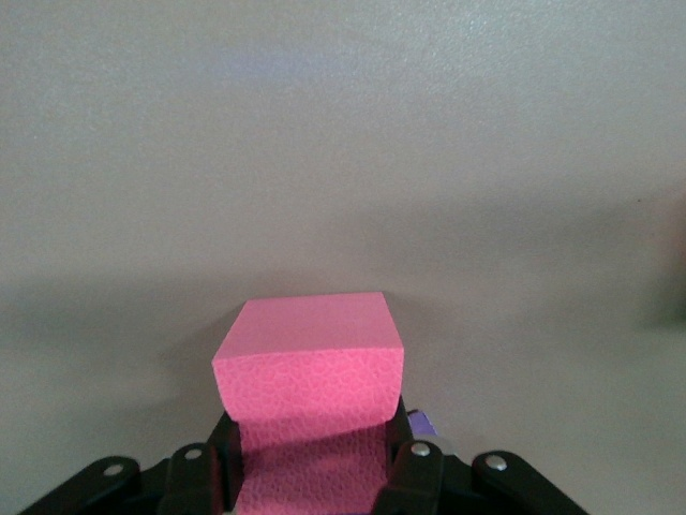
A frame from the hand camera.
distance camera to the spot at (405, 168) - 0.17 meters
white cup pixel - Can't see any white cup
